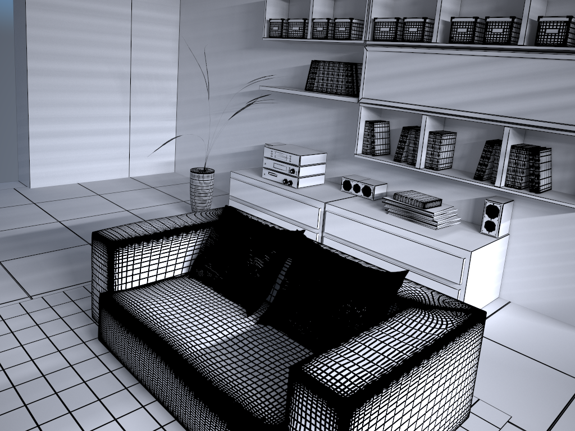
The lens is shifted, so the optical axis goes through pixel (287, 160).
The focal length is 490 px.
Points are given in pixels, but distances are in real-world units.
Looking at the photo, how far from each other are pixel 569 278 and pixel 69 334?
2.88m

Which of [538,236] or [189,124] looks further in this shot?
[189,124]

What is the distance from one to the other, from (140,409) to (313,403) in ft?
3.16

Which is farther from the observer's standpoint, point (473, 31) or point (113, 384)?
point (473, 31)

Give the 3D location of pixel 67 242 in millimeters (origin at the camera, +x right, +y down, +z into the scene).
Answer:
(-1645, 614, 3694)

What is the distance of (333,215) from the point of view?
11.7 feet

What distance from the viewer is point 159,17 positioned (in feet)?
18.4

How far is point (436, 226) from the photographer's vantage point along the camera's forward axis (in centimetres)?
322

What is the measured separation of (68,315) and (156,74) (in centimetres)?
356

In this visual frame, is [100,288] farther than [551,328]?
No

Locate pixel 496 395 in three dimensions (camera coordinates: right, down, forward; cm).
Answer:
(97, 109, 230)

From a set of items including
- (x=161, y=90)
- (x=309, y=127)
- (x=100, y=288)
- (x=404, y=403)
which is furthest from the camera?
(x=161, y=90)

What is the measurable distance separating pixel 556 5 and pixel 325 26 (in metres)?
1.60

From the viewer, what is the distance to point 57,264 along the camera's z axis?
3323 millimetres

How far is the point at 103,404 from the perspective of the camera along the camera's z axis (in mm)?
2043

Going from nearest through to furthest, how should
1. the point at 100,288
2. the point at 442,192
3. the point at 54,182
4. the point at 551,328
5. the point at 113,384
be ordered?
the point at 113,384 → the point at 100,288 → the point at 551,328 → the point at 442,192 → the point at 54,182

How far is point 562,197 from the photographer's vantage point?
9.42ft

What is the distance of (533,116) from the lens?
2.81 metres

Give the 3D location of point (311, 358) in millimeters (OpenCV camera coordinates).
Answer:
(74, 617, 1538)

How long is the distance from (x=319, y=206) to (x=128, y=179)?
2.83m

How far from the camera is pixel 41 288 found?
2972mm

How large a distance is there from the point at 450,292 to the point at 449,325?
4.07 ft

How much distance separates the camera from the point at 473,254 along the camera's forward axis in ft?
9.51
